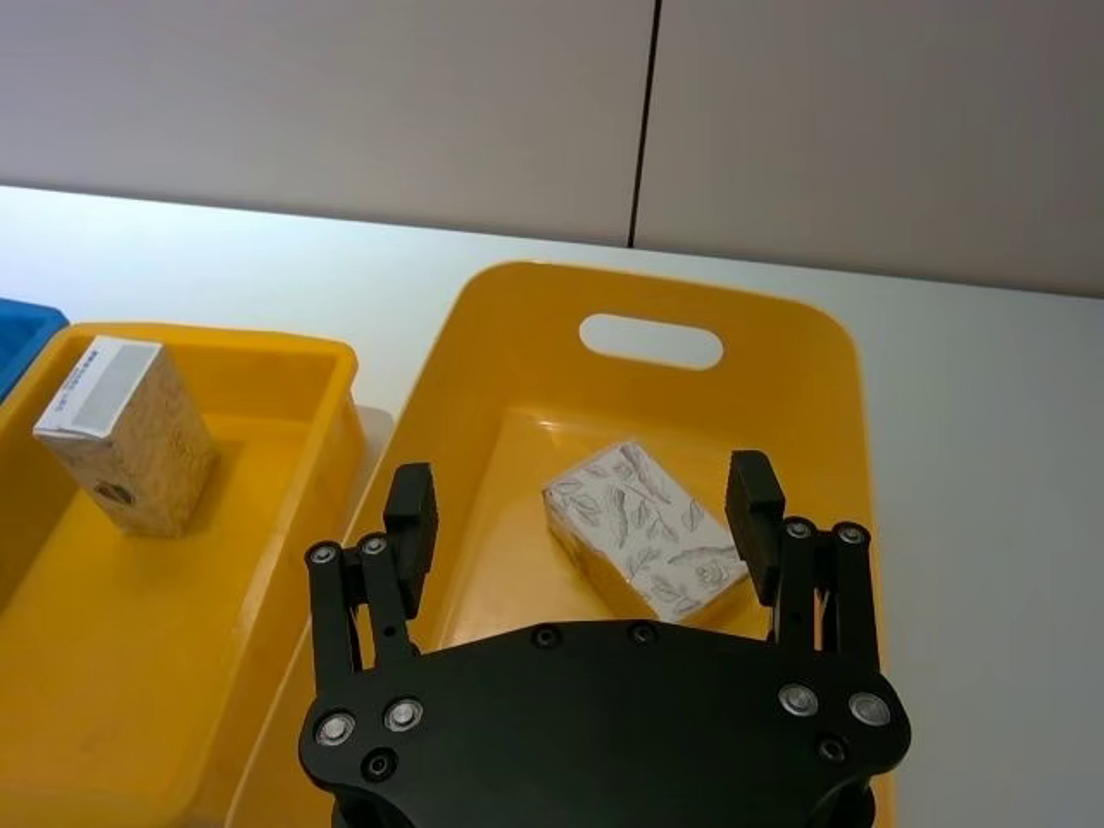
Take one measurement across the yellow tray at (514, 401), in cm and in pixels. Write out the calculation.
Actual span ≈ 22.7 cm
Edge pixels: (375, 474), (859, 384)
Apparent span = √((859 − 375)² + (474 − 384)²) = 492 px
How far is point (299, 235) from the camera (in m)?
0.560
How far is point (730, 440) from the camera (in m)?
0.425
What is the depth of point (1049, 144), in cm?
41.3
